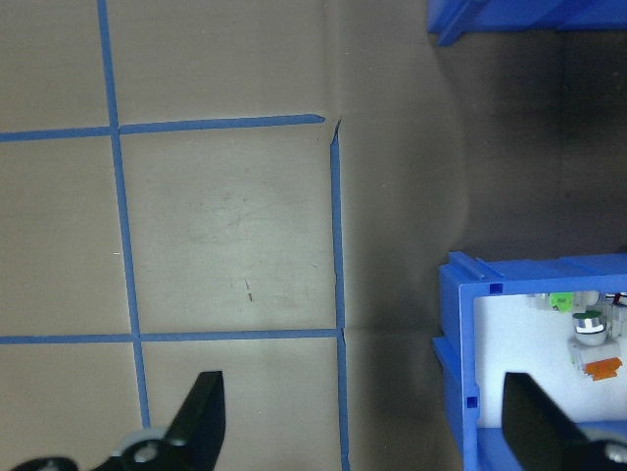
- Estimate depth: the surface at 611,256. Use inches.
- Approximately 18.2 in.
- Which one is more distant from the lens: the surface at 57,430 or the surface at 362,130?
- The surface at 57,430.
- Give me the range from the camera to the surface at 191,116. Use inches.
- Approximately 19.0 in.
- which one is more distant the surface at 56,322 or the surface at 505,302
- The surface at 56,322.
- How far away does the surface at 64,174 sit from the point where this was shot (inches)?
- Approximately 19.8 in.
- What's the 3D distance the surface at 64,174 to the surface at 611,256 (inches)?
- Approximately 23.2 in.
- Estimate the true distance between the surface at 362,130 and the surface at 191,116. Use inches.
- Approximately 7.2 in.
